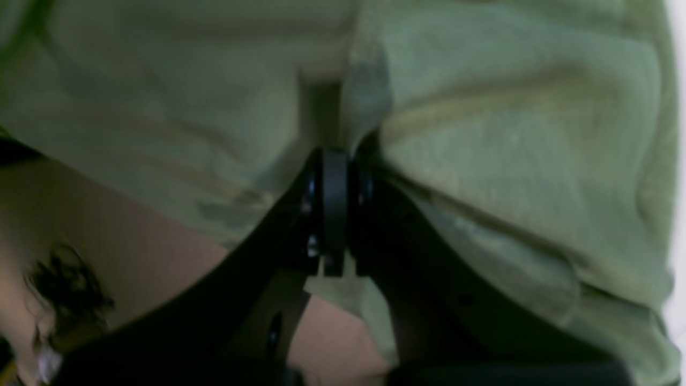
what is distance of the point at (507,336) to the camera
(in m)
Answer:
I'd say 0.051 metres.
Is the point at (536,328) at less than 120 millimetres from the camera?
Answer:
yes
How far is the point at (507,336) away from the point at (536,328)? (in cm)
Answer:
I'd say 0.7 centimetres.
